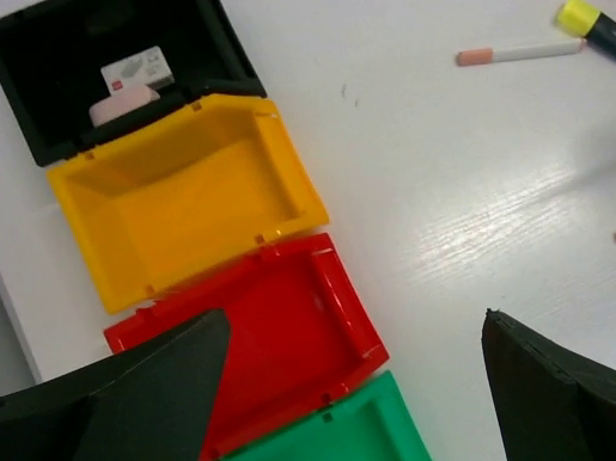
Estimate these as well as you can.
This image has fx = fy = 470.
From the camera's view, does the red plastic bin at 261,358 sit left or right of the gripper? left
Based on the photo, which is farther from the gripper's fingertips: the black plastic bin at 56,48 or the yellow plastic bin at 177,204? black plastic bin
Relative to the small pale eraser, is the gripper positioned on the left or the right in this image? right
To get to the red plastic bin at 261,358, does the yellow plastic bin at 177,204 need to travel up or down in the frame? down
